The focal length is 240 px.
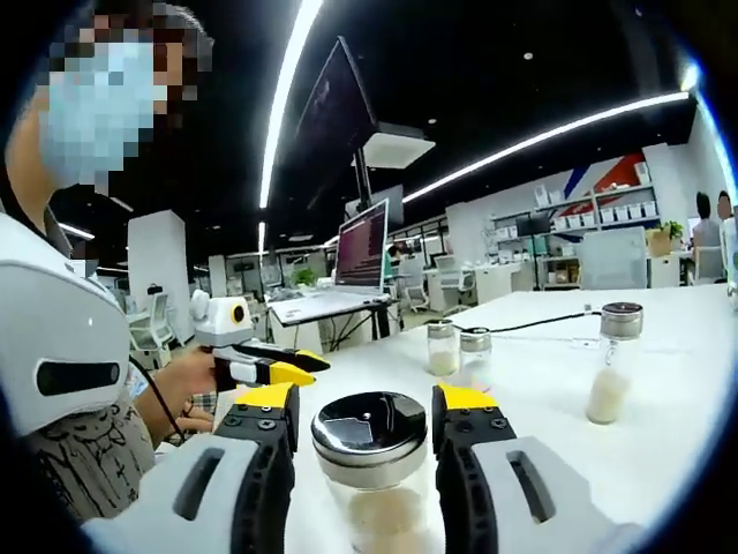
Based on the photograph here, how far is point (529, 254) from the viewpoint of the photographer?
334.1cm

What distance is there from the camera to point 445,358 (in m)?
0.37

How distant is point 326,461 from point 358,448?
15 mm

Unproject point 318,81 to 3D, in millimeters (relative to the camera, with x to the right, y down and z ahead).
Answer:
(-156, -637, 596)

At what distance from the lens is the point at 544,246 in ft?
9.68

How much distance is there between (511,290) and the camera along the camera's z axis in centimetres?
316.6

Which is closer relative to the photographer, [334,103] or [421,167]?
[334,103]

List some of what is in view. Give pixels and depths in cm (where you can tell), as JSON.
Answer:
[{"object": "white table", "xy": [680, 381]}, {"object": "seasoning bottle", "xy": [371, 468], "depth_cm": 6.9}]

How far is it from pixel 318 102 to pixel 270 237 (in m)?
4.72

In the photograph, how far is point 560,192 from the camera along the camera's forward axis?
3531mm

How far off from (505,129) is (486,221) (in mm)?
2501

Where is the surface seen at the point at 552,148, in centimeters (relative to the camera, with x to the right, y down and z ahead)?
(354.2, -242.9, 311.7)

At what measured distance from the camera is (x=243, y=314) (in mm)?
295

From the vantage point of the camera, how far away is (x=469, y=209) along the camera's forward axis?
515.8cm

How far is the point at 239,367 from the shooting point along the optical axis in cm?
23.3

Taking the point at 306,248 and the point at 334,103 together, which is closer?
the point at 334,103

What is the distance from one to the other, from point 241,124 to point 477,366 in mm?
3090

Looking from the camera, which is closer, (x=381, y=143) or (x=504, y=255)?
(x=381, y=143)
